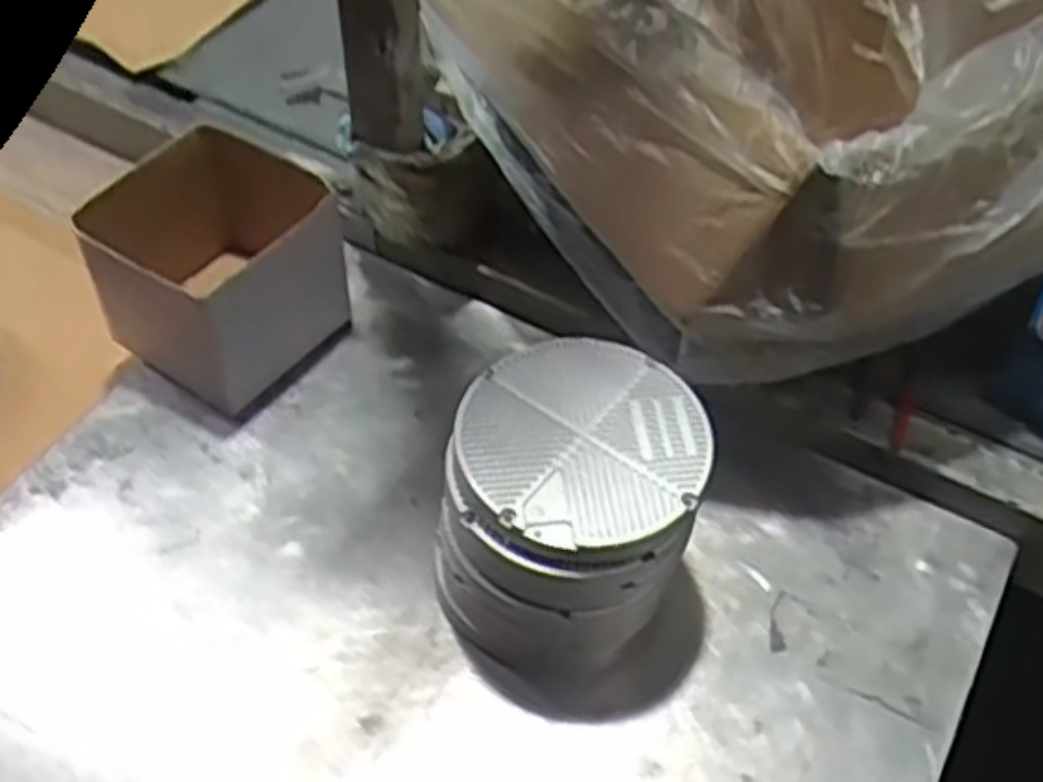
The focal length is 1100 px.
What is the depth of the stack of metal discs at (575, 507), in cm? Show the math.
Opposite edges: (575, 338), (575, 677)
True size ≈ 20.6 cm
Apparent size = 677 - 338 = 339 px
Depth = focal length * true size / apparent size = 1100 * 20.6 / 339 = 66.8 cm
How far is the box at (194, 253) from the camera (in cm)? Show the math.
Opposite edges: (138, 163), (303, 360)
True size ≈ 18.8 cm
Apparent size = sqrt((303 - 138)^2 + (360 - 163)^2) = 257 px
Depth = focal length * true size / apparent size = 1100 * 18.8 / 257 = 80.5 cm
